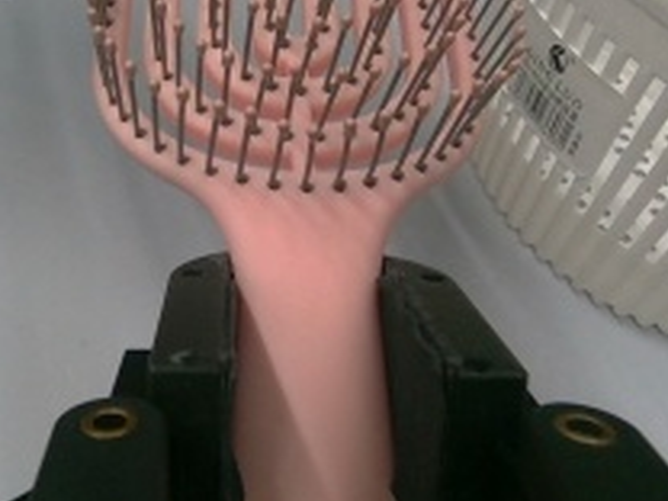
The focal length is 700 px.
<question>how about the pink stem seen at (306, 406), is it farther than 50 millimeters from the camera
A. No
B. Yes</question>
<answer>B</answer>
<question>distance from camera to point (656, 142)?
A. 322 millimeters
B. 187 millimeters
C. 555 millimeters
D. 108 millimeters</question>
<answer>B</answer>
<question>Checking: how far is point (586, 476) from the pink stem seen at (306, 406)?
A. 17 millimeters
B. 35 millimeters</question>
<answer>B</answer>
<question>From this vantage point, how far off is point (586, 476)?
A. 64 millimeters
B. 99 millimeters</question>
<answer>A</answer>
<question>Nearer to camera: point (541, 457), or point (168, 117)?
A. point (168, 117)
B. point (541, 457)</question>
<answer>B</answer>
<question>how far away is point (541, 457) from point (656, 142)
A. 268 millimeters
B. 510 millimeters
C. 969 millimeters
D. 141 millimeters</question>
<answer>D</answer>
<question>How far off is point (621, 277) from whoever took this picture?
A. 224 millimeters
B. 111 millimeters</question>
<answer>A</answer>
